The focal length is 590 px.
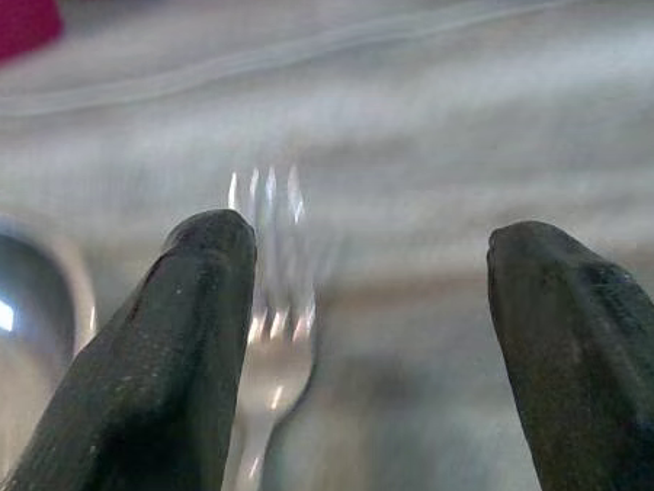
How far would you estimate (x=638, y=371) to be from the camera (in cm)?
6.2

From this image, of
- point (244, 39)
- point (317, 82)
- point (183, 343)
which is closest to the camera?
point (183, 343)

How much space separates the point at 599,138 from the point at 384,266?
8.4 centimetres

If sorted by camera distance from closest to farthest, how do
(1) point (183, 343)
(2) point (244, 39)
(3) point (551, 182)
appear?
(1) point (183, 343)
(3) point (551, 182)
(2) point (244, 39)

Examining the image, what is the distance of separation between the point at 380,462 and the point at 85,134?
202mm

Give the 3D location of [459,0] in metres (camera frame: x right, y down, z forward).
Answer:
(0.066, -0.121, 0.285)

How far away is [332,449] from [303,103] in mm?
153

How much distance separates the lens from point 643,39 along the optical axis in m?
0.23

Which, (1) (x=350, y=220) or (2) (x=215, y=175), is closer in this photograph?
(1) (x=350, y=220)

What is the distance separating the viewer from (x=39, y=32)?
1.194 feet

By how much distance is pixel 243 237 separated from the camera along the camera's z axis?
0.312ft

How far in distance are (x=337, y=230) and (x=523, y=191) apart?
56mm

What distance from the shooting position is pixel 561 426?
7.5 centimetres

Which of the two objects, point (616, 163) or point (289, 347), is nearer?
point (289, 347)

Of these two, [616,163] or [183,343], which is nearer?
[183,343]

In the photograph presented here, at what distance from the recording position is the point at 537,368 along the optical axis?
0.273 ft

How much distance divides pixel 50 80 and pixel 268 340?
0.800 ft

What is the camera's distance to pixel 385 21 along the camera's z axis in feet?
0.93

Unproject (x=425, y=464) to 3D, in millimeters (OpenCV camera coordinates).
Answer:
(19, 43, 120)

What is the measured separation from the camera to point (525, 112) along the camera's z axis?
0.20 m

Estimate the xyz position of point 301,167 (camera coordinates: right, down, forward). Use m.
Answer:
(-0.009, -0.027, 0.206)

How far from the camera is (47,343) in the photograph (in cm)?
14.7
